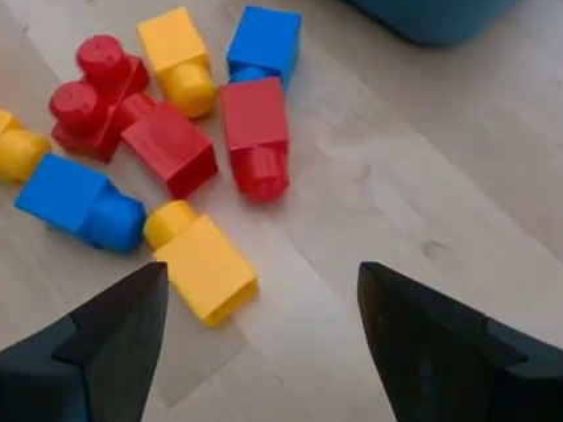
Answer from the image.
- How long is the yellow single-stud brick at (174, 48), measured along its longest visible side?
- 6 cm.
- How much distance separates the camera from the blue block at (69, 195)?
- 21 cm.
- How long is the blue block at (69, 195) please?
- 6 cm.
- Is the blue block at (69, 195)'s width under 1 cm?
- Nope.
